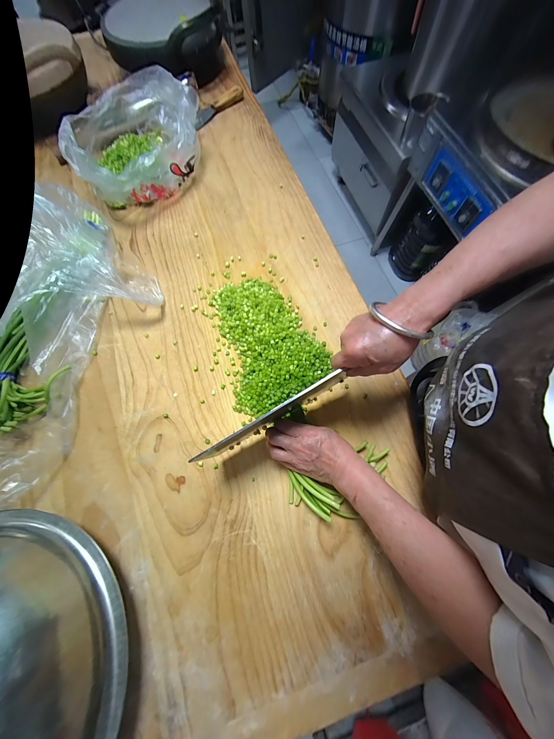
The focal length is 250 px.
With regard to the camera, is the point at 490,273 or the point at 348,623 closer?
the point at 490,273

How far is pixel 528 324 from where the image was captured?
0.663 feet

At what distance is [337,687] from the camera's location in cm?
29.8

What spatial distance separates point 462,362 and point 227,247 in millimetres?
470

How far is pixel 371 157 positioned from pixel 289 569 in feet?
5.362

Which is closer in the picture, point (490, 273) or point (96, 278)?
point (490, 273)

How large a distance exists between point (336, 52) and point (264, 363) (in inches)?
81.22

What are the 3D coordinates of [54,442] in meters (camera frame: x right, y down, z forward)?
(-0.345, 0.114, 0.382)

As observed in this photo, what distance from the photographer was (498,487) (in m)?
0.190

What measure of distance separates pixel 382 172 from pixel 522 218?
1.273 metres

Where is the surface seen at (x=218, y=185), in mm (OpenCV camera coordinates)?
(-136, -428, 574)

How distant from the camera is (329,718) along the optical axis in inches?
11.37

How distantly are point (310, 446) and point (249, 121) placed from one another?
825mm

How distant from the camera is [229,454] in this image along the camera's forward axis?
39.0cm

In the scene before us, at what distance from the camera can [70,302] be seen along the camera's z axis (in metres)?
0.458

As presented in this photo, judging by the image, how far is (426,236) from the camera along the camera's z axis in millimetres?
1188

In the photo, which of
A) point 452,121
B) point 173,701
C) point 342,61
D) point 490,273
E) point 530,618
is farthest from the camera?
point 342,61

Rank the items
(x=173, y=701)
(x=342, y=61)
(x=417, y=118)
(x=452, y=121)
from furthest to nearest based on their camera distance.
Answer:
(x=342, y=61) > (x=417, y=118) > (x=452, y=121) > (x=173, y=701)

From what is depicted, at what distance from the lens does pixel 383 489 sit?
0.292 metres

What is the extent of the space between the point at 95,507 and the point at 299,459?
1.048ft

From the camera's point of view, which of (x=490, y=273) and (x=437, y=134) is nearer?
(x=490, y=273)

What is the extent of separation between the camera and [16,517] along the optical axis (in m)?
0.331

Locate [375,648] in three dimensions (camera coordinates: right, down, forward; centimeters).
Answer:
(12.4, 34.9, 30.9)
